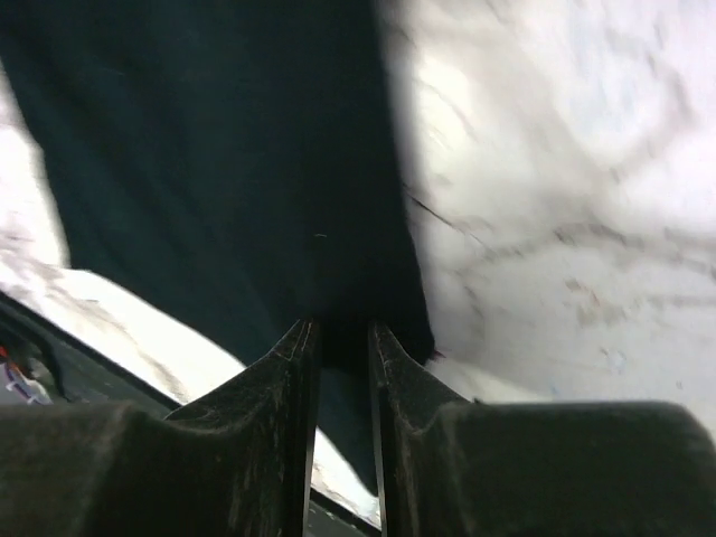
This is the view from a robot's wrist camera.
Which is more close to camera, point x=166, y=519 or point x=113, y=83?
point x=166, y=519
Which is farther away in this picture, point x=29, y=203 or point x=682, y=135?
point x=29, y=203
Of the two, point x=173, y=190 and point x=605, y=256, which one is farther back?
point x=173, y=190
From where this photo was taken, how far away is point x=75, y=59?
16.6 centimeters
